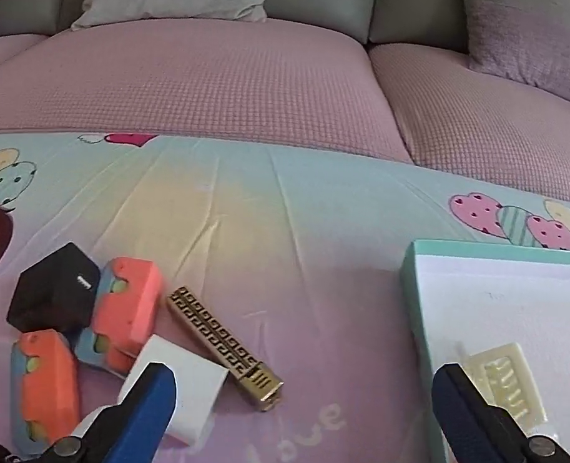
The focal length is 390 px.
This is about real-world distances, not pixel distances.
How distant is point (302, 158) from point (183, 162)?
4.09 inches

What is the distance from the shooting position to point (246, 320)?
0.218 meters

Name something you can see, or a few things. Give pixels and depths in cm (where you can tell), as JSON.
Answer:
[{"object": "black box", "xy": [52, 297], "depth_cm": 16.6}, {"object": "teal-rimmed tray", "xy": [540, 262], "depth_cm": 24.3}, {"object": "gold patterned bar", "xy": [225, 346], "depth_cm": 18.6}, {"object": "cream hair clip", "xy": [505, 380], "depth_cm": 16.7}, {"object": "white block", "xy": [184, 387]}]

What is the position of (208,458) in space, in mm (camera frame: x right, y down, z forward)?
(-39, 109, 161)

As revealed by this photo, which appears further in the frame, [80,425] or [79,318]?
[79,318]

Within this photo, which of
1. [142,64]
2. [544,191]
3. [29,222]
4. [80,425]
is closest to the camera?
[80,425]

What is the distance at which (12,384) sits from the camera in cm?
15.4

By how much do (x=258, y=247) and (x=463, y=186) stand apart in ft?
0.697

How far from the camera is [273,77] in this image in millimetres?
473

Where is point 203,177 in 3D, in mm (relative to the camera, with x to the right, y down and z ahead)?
(-65, -43, 301)

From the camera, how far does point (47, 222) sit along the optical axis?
0.827 feet

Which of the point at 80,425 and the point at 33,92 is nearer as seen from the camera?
the point at 80,425

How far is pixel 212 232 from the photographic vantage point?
0.261 metres

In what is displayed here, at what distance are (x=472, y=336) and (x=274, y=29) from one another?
25.59 inches

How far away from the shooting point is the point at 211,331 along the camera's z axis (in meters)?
0.191

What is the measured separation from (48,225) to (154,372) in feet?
0.686

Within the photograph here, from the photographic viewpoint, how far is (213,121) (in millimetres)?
394

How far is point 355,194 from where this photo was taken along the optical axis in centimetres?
30.7
